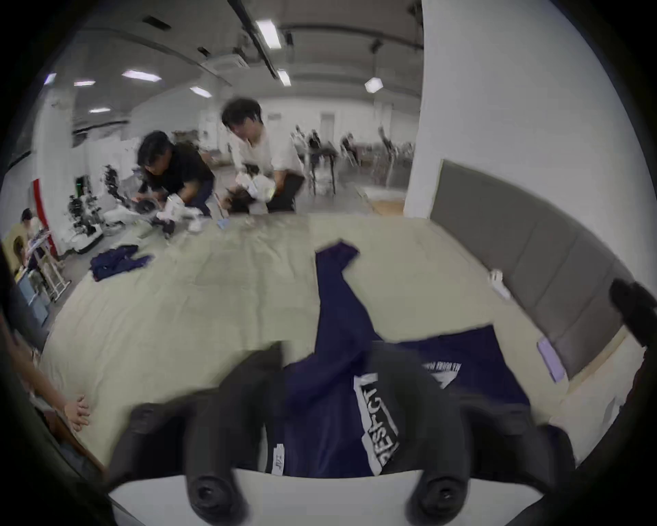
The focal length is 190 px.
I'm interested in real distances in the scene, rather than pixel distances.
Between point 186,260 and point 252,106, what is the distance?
0.808m

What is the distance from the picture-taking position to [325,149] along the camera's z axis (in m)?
2.649

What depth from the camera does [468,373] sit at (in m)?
0.302

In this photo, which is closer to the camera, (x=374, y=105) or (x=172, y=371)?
(x=172, y=371)

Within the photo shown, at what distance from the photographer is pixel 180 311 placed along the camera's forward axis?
0.416m

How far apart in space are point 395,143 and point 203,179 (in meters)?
8.451

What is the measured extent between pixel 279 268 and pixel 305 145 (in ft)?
26.415

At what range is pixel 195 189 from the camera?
1.054 m

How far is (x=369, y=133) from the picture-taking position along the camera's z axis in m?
6.838

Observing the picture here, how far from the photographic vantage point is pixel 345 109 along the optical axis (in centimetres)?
622.3

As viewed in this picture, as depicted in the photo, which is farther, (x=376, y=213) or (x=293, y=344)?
(x=376, y=213)

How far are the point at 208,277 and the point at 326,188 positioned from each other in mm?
2815

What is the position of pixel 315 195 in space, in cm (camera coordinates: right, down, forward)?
(-22.0, -111.4, 303.4)

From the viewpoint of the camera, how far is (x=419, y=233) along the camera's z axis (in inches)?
34.45

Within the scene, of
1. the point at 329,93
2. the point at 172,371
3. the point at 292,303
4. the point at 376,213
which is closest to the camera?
the point at 172,371

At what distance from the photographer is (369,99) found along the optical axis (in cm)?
599.8

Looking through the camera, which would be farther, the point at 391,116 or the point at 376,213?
the point at 391,116

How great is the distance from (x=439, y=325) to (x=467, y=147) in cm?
93.0

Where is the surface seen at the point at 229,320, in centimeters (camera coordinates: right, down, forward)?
(-23.9, 13.7, 41.7)

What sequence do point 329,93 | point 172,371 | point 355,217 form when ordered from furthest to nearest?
point 329,93 > point 355,217 > point 172,371

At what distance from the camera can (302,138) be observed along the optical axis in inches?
268.05

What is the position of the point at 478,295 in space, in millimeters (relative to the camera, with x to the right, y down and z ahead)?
(506, 107, 528)

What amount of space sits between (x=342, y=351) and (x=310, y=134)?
8.397 metres
